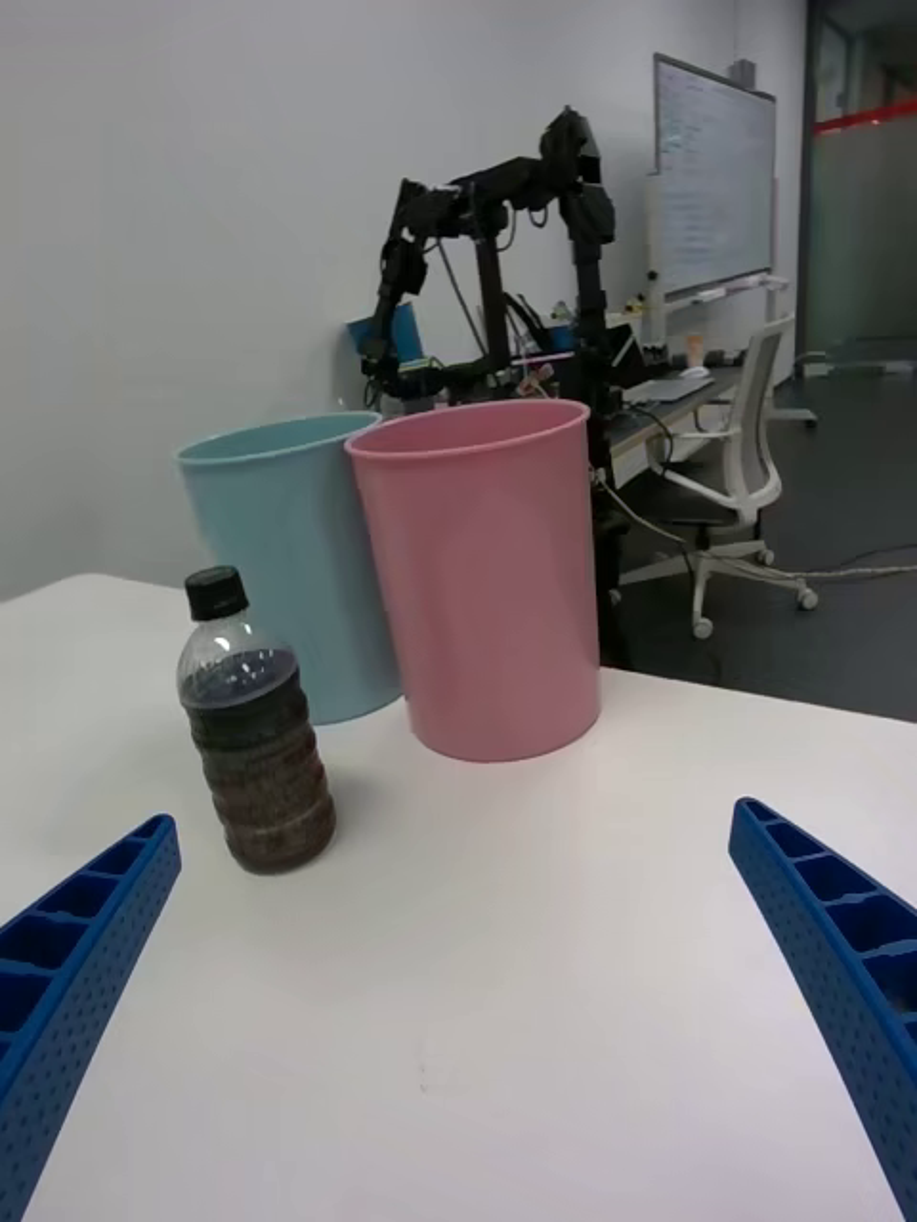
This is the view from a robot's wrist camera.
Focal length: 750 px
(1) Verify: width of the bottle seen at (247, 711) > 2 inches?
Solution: yes
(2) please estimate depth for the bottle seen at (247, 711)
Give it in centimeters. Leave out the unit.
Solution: 40.5
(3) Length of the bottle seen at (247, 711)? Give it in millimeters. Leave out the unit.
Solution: 182
